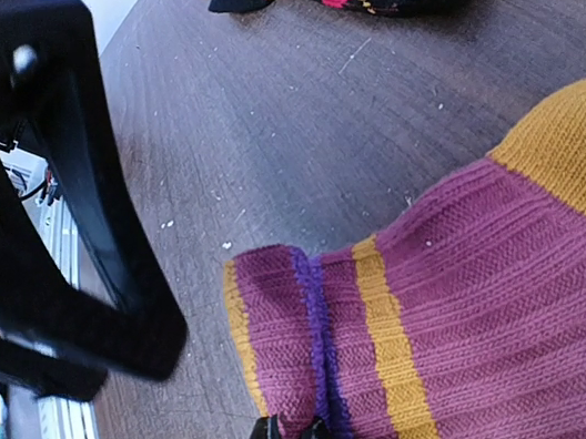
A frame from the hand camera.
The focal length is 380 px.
[request] The spot at pixel (523, 356) is how far from the camera?
[reply] It's 6.4 centimeters away.
[request] The spot at pixel (280, 428) is how far from the camera?
[reply] It's 7.9 centimeters away.
[request] The spot at pixel (264, 416) is how far from the camera?
[reply] It's 8.3 centimeters away.
[request] The spot at pixel (111, 238) is how far from the camera?
[reply] It's 6.4 centimeters away.
